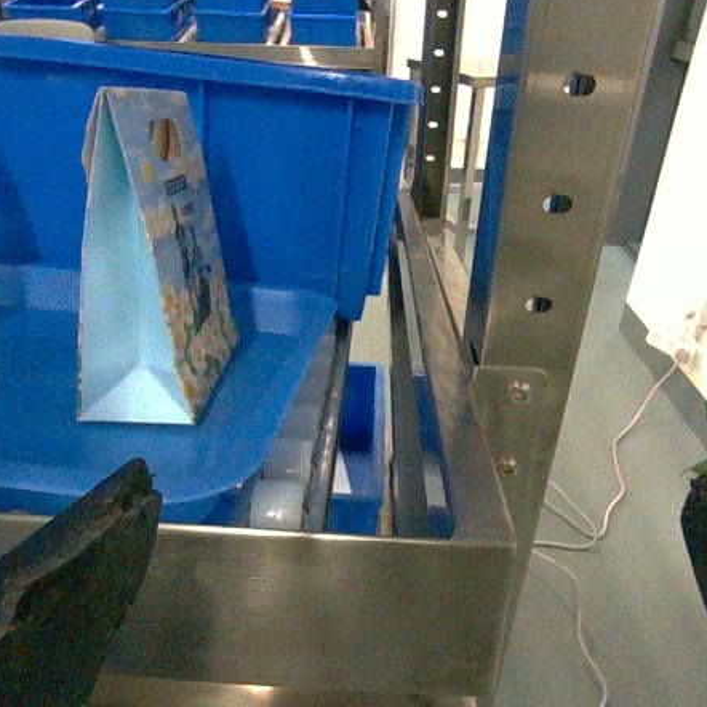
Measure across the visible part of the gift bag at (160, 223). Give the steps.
Physical span ≈ 16.8 cm
Edges: (156, 423), (164, 92)
Apparent span = sqrt((164 - 156)^2 + (423 - 92)^2) = 331 px
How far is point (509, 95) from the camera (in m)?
0.27
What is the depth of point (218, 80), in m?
0.41
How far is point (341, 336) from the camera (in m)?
0.45
